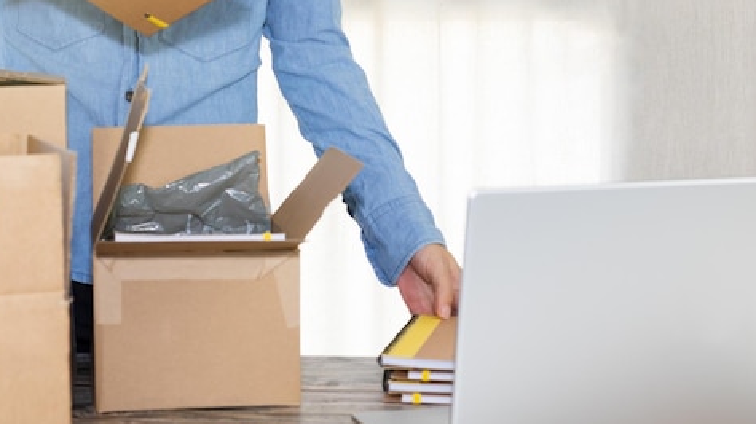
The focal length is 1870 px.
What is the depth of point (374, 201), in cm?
211.2
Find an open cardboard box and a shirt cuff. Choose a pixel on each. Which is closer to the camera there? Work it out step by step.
Open cardboard box: pixel (198, 282), depth ≈ 178.2 cm
Shirt cuff: pixel (397, 236), depth ≈ 205.9 cm
Compare the depths: 178.2 < 205.9
Closer: open cardboard box
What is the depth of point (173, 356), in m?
1.79
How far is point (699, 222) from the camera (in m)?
1.50
